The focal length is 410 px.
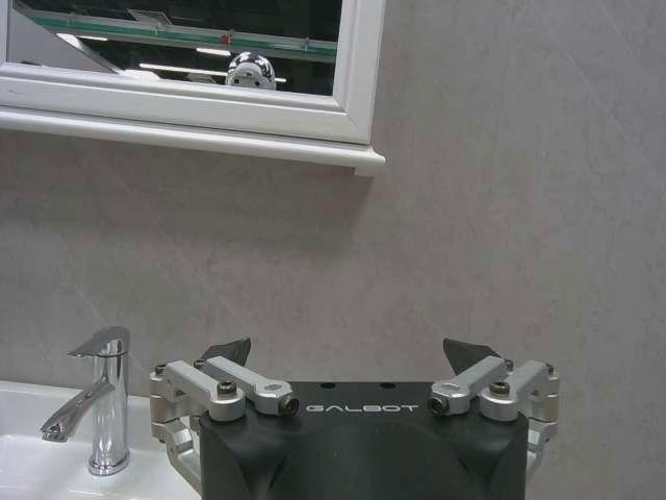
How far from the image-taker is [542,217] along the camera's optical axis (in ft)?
1.84

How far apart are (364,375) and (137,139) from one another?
43.5cm

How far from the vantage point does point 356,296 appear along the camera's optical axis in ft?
1.90

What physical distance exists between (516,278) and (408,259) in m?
0.16

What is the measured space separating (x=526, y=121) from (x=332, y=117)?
286mm

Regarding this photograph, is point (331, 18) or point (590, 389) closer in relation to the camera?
point (331, 18)

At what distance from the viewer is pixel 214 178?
1.874 feet

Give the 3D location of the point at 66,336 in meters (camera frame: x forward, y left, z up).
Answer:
(0.599, 0.391, -0.126)

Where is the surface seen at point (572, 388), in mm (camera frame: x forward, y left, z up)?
(582, -357, -197)

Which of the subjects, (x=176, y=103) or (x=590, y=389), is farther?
(x=590, y=389)

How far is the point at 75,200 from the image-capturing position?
1.906 feet

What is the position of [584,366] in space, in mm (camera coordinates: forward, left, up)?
(579, -372, -164)

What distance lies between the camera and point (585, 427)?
23.10 inches

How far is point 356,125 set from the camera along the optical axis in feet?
1.48

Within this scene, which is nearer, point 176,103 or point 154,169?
point 176,103

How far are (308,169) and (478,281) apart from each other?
0.29m

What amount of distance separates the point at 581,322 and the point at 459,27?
446mm

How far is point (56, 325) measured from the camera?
0.60 m

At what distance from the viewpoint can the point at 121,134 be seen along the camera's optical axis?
462mm

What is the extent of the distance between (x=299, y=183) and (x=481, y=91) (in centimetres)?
28.0

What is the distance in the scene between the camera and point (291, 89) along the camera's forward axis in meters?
0.48
